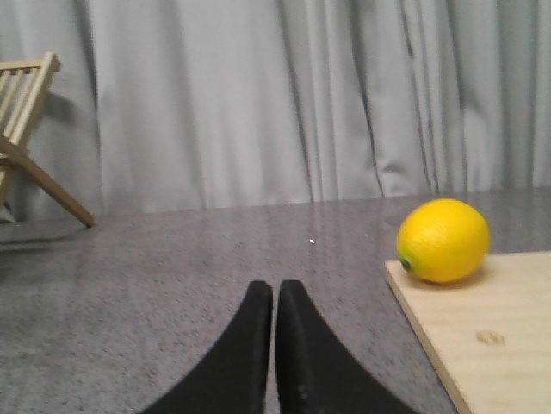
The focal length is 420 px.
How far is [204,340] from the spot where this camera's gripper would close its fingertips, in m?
0.258

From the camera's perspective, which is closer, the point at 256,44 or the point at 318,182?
the point at 256,44

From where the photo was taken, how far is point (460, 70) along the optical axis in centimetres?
72.1

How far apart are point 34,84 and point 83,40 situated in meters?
0.121

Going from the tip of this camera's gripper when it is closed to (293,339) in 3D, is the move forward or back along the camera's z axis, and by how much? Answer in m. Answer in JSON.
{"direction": "back", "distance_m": 0.032}

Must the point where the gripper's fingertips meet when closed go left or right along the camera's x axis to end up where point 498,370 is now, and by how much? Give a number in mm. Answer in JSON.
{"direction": "right", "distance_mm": 133}

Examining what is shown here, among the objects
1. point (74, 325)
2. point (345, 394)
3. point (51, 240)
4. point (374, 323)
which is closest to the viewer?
point (345, 394)

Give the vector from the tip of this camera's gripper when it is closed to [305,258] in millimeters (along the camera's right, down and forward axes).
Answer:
(35, 49, 388)

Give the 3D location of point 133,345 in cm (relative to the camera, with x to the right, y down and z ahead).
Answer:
(-11.7, 12.8, 35.2)

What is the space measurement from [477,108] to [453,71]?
0.251ft

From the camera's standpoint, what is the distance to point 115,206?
77.0 centimetres

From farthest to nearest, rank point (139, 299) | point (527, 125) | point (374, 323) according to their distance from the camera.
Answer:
point (527, 125) > point (139, 299) > point (374, 323)

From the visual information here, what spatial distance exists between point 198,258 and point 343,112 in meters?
0.349

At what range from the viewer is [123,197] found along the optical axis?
0.765 meters

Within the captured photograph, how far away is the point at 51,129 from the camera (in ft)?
2.435

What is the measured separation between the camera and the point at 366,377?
7.3 centimetres

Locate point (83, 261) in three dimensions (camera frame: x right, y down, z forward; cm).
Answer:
(-25.0, 9.4, 55.7)

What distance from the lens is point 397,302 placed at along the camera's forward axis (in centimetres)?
38.4

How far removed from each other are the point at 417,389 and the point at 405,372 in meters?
0.017

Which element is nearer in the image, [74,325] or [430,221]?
[430,221]

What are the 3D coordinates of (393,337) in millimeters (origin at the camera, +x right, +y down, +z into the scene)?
(90, 114, 330)

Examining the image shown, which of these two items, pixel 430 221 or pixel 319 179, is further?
pixel 319 179

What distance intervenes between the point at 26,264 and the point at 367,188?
0.535m

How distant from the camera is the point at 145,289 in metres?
0.458

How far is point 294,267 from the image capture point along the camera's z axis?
18.84 inches

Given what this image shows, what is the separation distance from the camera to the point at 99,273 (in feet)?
1.682

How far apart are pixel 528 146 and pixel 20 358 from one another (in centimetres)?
77.8
